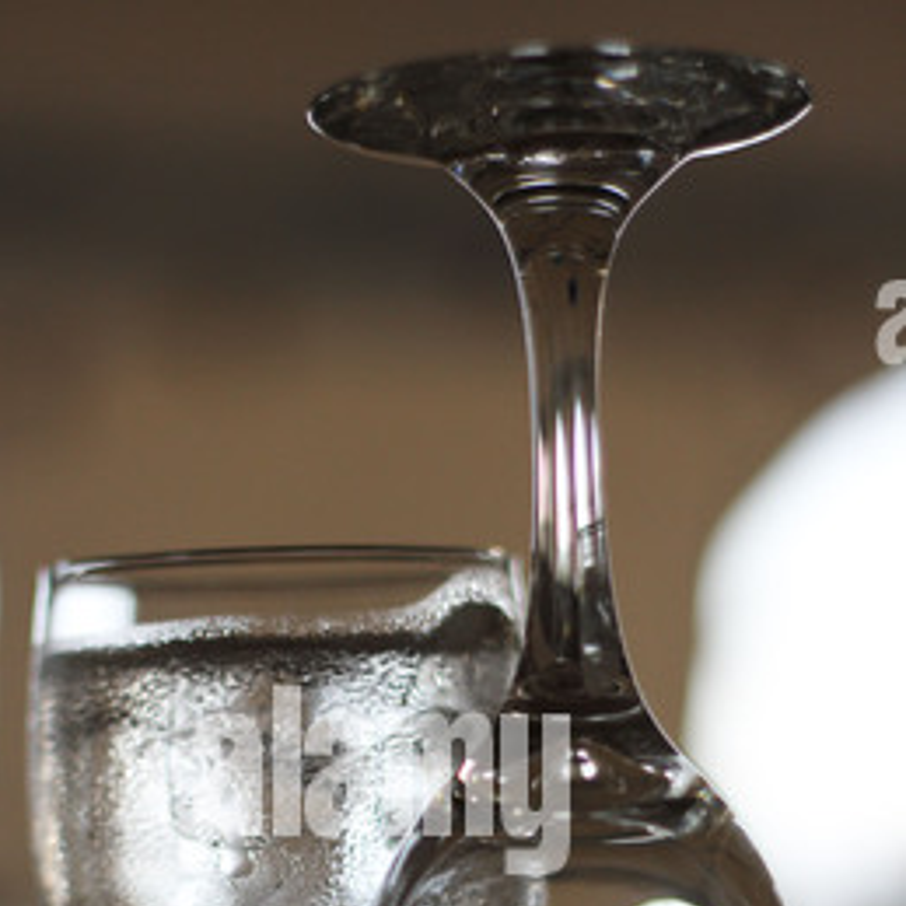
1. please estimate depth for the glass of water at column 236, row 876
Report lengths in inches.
25.0in or so.
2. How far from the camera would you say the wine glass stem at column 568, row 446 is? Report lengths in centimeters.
Roughly 57.9cm.
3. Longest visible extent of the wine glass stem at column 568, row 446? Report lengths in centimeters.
Around 6.8cm long.
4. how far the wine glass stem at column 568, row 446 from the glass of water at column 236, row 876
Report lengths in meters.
0.093m or so.
